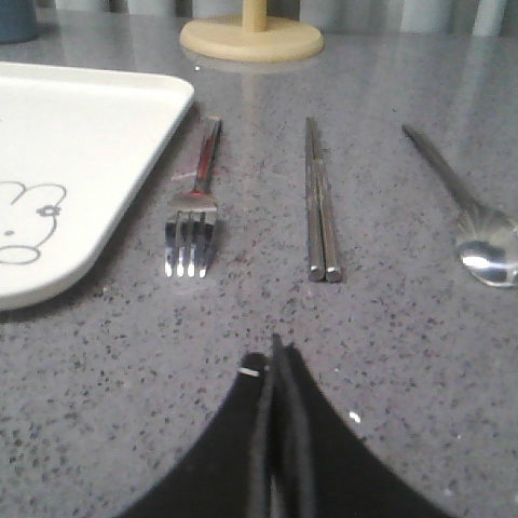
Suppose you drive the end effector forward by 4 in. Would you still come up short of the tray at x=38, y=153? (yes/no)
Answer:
yes
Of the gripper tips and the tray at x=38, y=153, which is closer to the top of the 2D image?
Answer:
the tray at x=38, y=153
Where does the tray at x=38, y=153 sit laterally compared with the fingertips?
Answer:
left 0.140 m
